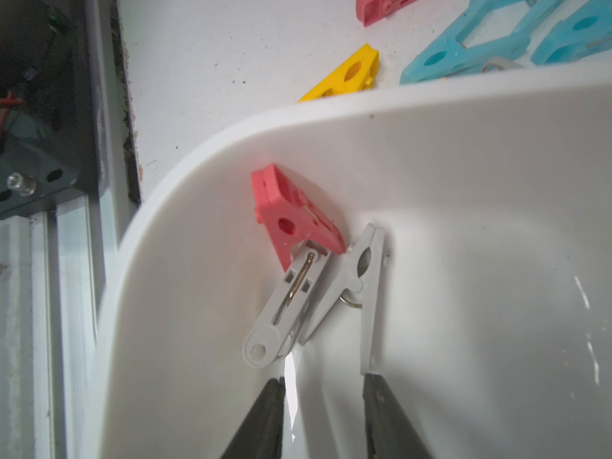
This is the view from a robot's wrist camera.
* **lateral correction for the white storage box located at (x=545, y=306):** right by 0.087 m
* **remaining stroke from the jaw tips to the red clothespin located at (x=295, y=222):** 0.017 m
* **forward gap from fingertips along the tool axis to the white storage box located at (x=545, y=306):** 0.014 m
* **finger alignment to the red clothespin located at (x=295, y=222):** left by 0.007 m, up by 0.053 m
* **Up or down in image to aim the fingers at the white storage box located at (x=545, y=306):** up
